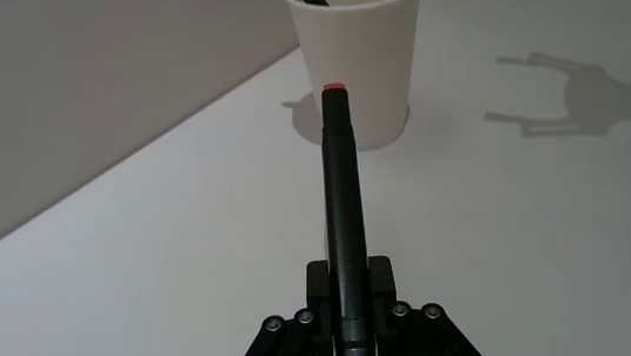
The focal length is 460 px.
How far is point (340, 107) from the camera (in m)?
0.216
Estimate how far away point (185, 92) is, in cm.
38.7
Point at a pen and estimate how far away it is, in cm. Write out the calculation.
Position in the image: (346, 239)
Endpoints: (328, 228), (363, 225)
Size in the image = sqrt((363 - 328)^2 + (228 - 225)^2) = 35 px
Physical size ≈ 1.3 cm
Distance = focal length * physical size / size in the image = 460 * 1.3 / 35 = 17.1 cm
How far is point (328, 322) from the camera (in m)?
0.148
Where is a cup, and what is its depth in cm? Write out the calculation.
Position in the image: (357, 39)
Endpoints: (300, 44), (412, 57)
Size in the image = sqrt((412 - 300)^2 + (57 - 44)^2) = 113 px
Physical size ≈ 7.3 cm
Distance = focal length * physical size / size in the image = 460 * 7.3 / 113 = 29.7 cm
